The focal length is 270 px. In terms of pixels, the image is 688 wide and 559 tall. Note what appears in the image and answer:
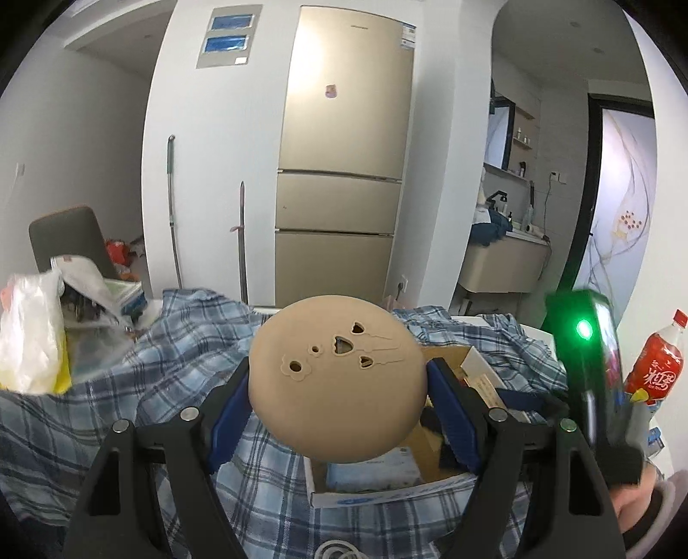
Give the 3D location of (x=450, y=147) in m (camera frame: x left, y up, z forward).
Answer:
(-0.525, 0.701, 1.085)

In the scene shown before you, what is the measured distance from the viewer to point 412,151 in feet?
4.708

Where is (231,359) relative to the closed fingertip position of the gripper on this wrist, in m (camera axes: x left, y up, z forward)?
(0.138, -0.051, 0.166)

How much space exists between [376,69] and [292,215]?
2.409 feet

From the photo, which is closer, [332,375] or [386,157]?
[332,375]

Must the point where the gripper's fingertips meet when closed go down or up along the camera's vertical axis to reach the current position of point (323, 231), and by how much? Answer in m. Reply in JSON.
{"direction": "up", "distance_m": 0.280}

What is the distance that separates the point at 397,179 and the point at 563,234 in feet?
4.899

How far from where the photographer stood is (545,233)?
1620 millimetres

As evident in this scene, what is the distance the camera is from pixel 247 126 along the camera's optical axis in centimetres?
121.2

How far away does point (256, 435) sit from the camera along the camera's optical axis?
0.734 ft

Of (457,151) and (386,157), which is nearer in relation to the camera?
(386,157)

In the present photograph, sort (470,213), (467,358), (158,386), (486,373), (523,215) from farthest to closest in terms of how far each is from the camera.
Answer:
(523,215)
(470,213)
(467,358)
(486,373)
(158,386)

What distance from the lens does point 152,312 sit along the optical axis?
1.249 feet

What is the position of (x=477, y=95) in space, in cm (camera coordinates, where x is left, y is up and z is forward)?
(-69.4, 101.0, 96.3)

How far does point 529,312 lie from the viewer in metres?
1.830

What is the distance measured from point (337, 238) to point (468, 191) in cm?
73.8

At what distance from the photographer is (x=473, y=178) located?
1172 mm

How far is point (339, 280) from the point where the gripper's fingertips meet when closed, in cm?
107.2

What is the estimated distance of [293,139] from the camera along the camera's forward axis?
2.931 feet

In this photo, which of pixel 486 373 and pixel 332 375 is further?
pixel 486 373

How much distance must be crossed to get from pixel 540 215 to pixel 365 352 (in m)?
2.311

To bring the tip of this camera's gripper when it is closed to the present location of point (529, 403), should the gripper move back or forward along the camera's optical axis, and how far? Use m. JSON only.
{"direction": "forward", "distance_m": 0.044}

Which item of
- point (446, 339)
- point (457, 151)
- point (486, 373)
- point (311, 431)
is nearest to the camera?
point (311, 431)

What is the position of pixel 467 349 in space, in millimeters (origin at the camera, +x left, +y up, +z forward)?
(-177, -85, 343)

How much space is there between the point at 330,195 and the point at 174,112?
1.156 meters

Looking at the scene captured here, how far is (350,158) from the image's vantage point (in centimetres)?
97.0

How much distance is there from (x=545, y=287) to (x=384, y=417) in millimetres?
2234
